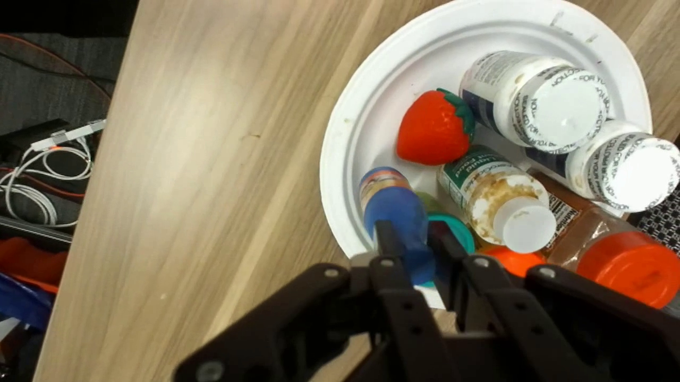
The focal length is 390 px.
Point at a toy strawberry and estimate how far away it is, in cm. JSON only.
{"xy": [433, 129], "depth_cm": 22.5}
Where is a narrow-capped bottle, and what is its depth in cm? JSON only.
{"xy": [494, 196], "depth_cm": 20.3}
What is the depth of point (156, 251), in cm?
29.4
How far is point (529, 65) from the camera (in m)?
0.189
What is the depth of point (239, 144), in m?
0.266
